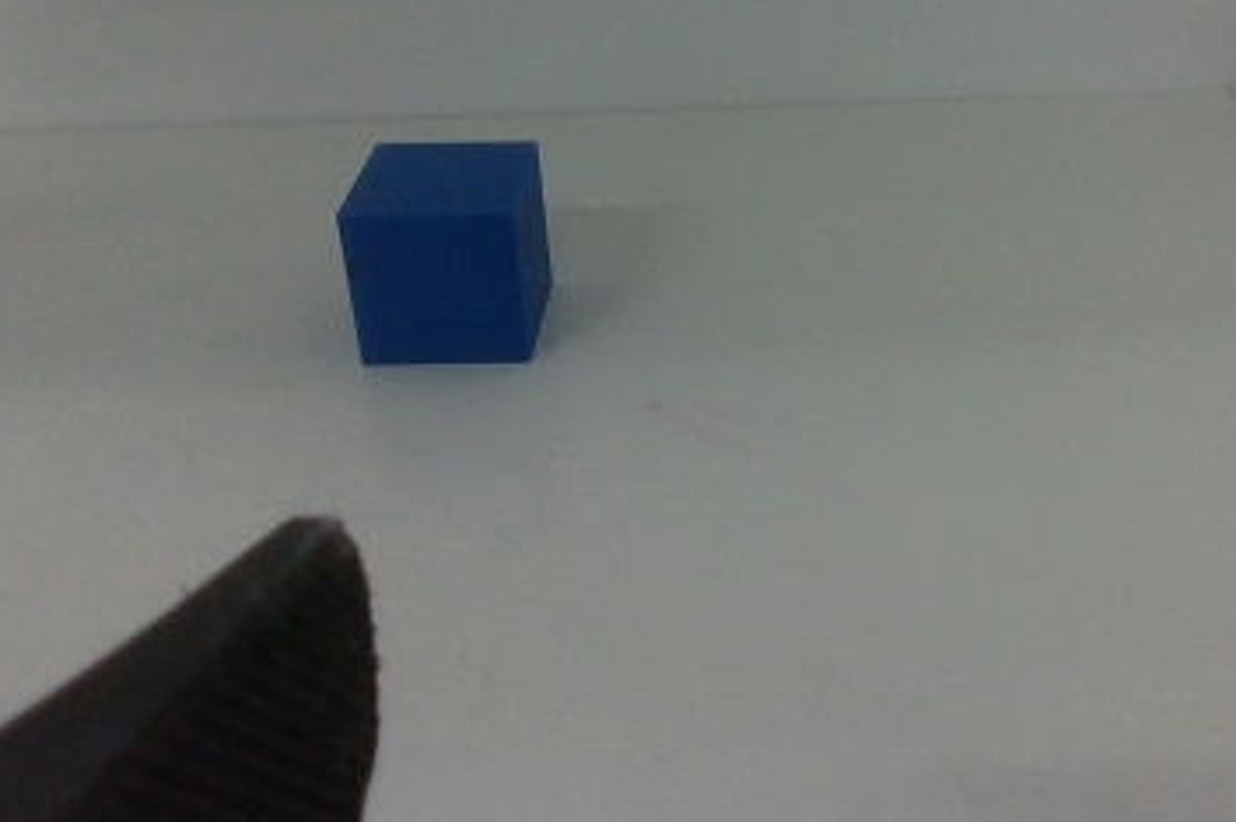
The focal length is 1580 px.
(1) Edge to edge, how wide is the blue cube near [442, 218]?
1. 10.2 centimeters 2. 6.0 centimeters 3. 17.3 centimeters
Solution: 2
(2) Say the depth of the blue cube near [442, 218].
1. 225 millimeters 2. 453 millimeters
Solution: 2
